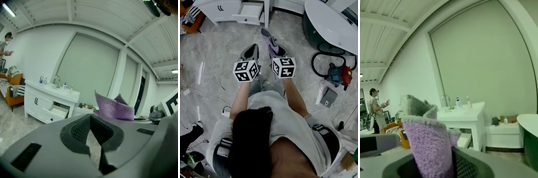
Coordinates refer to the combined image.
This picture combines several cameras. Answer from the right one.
- Pixel (x=436, y=32) or the towel @ (x=429, y=152), farther from camera?
[A] pixel (x=436, y=32)
[B] the towel @ (x=429, y=152)
- A
- What's the camera depth reading for pixel (x=484, y=99)?
[A] 0.7 m
[B] 1.2 m
- B
- Guess how far pixel (x=502, y=87) is from the lens.
[A] 1.1 m
[B] 0.6 m
[C] 2.0 m
[D] 3.5 m
- A
- depth of pixel (x=390, y=89)
[A] 5.3 m
[B] 0.8 m
[C] 1.4 m
[D] 2.8 m
- D
- Find the distance between pixel (x=441, y=78) and the camera.
[A] 0.9 m
[B] 1.6 m
- B
- nearer the camera? pixel (x=507, y=127) or pixel (x=429, y=82)
[A] pixel (x=429, y=82)
[B] pixel (x=507, y=127)
- B
